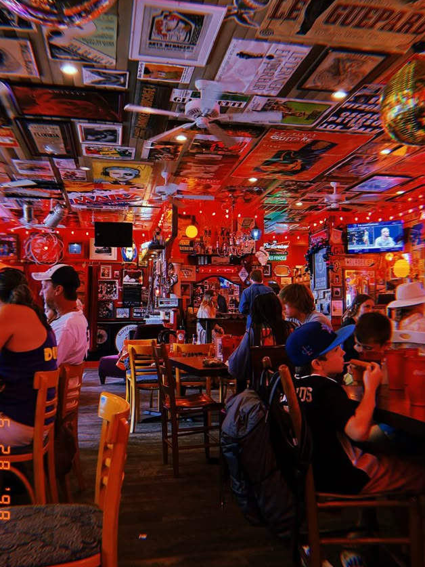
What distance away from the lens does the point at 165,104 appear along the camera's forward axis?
602 centimetres

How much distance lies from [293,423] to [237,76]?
432cm

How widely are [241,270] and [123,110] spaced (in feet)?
18.2

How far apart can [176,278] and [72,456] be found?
7.54m

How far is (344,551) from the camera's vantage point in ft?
7.63

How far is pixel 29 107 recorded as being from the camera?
599cm

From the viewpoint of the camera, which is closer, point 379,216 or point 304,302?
point 304,302

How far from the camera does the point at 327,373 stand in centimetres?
224

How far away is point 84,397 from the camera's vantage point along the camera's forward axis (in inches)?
313

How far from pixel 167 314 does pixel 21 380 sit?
27.4 ft

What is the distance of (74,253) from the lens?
45.9ft

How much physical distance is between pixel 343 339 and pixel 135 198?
9.54m

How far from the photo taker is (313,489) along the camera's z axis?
6.46 ft

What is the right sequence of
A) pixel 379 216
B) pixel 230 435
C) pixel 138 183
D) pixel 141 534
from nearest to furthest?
pixel 230 435
pixel 141 534
pixel 138 183
pixel 379 216

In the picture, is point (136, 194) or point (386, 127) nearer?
point (386, 127)

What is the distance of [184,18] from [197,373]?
123 inches

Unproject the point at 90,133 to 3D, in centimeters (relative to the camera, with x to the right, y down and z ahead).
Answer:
(-179, -219, 682)

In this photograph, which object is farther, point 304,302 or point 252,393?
point 304,302

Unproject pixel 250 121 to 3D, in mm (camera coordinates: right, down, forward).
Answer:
(463, -1957, 5641)

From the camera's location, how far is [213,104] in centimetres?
533

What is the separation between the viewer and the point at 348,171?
28.9 ft

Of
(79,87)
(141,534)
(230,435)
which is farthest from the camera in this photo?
(79,87)

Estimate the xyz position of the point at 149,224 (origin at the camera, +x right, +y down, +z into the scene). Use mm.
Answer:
(-1980, -1862, 14711)
